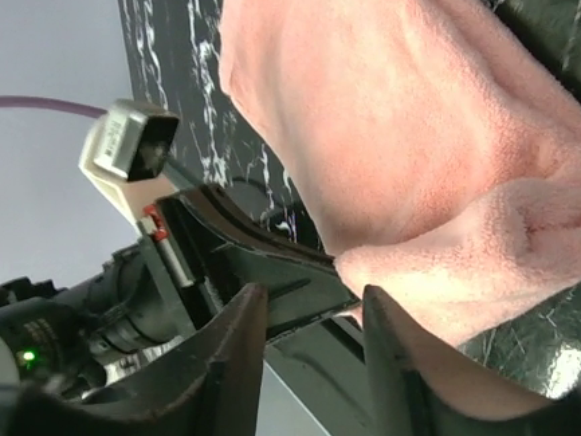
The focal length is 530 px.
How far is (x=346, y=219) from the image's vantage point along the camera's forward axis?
0.324m

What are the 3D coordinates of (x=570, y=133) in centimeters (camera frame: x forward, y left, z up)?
(19.9, -10.9, 3.3)

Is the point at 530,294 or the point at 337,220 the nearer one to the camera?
the point at 530,294

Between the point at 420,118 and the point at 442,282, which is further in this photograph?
the point at 420,118

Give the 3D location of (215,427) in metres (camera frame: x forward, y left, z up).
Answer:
(0.073, 0.010, -0.029)

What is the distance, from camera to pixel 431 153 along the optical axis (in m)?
0.254

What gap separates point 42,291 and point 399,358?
33.4 centimetres

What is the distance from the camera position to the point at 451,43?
217 mm

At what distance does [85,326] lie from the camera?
1.029 ft

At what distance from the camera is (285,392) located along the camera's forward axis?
558mm

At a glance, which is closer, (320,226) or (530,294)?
(530,294)

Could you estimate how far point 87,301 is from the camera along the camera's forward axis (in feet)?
1.053

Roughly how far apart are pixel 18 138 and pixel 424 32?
0.636 metres

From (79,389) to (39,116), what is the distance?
50.3 cm

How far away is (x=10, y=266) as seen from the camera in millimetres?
772

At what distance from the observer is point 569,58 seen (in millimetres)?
206

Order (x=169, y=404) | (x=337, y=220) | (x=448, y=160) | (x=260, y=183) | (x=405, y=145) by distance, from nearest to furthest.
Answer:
(x=169, y=404)
(x=448, y=160)
(x=405, y=145)
(x=337, y=220)
(x=260, y=183)

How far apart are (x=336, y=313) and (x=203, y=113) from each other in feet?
1.002

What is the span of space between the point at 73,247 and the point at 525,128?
749mm

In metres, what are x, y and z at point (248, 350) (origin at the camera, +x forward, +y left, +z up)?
(0.111, 0.009, -0.028)

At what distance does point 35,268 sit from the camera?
794mm

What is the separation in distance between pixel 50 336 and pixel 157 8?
1.283 feet

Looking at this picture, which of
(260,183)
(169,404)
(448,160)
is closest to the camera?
(169,404)
